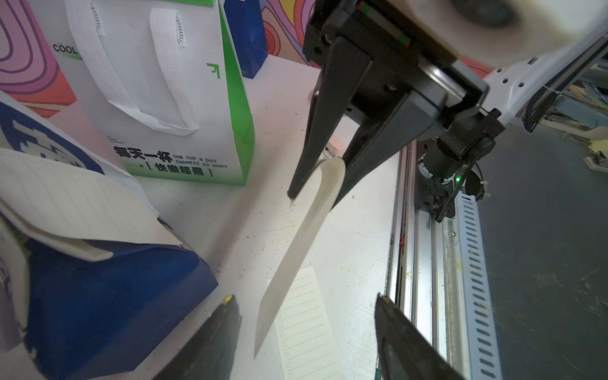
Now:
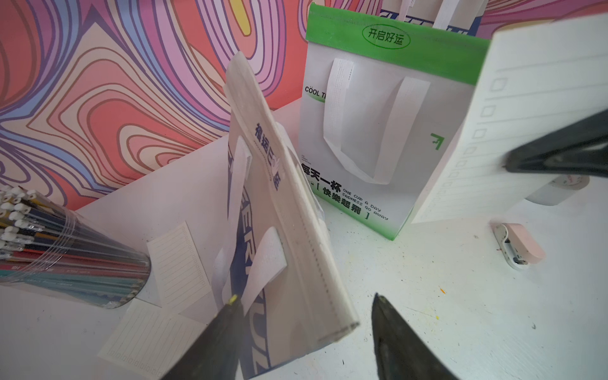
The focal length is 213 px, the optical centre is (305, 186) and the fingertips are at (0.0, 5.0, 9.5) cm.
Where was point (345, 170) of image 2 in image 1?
[156, 131]
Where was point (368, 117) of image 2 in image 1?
[145, 64]
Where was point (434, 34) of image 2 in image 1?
out of view
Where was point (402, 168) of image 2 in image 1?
[203, 107]
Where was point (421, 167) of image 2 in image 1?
[218, 100]
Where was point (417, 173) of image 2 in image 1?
[218, 107]
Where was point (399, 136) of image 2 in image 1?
[177, 72]
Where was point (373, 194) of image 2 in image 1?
[200, 146]
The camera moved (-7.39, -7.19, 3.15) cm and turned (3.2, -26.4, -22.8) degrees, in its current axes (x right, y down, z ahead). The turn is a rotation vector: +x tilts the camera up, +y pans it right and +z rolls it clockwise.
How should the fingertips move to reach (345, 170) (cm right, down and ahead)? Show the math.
In image 1: (156, 131)
Lens distortion: small
Without the rotation = (156, 131) rotated by (-3.2, 26.4, 22.8) degrees = (296, 124)
Parallax in x = 296 − 345 = -49 px
Pixels from centre = 296 − 305 = -9 px
Depth = (focal length × move right − pixels from centre × move ahead) / parallax = (213 × (-7.39) − (-9) × 3.15) / (-49) = (-1574.07 − (-28.35)) / (-49) = -1545.72 / (-49) = 31.5 cm
Right of the camera = (x − centre x) × depth / focal length = (345 − 305) × 31.5 / 213 = 5.9 cm
Down from the camera = (y − centre y) × depth / focal length = (170 − 186) × 31.5 / 213 = -2.4 cm
Offset = (right, down, depth) − fingertips = (5.9, -2.4, 31.5) − (0.0, 5.0, 9.5) = (5.9, -7.4, 22.0) cm
Would closing now pinch that exact spot? no
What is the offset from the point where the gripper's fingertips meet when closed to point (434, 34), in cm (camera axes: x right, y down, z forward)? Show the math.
In image 1: out of view, so can't triangulate
Estimated depth ≈ 19.1 cm
Right of the camera ≈ 11.7 cm
Down from the camera ≈ -12.8 cm
Offset = (right, down, depth) − fingertips = (11.7, -12.8, 19.1) − (0.0, 5.0, 9.5) = (11.7, -17.8, 9.6) cm
Would closing now pinch that exact spot? no
